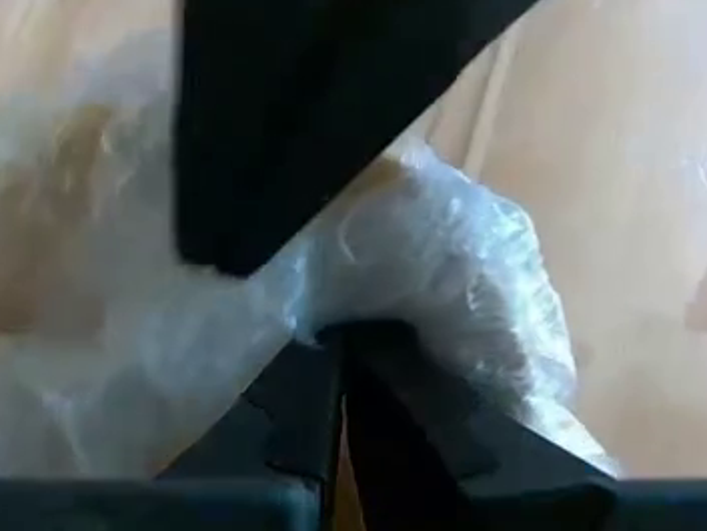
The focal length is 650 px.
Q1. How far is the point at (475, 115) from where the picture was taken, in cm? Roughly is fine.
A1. 14 centimetres

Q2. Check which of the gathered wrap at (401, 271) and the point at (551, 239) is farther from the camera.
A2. the point at (551, 239)

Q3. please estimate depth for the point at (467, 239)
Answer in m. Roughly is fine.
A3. 0.10 metres

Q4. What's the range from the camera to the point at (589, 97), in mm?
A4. 143 millimetres

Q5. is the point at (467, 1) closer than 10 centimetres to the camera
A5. yes

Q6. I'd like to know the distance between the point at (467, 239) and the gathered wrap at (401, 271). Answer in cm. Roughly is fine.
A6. 1 centimetre

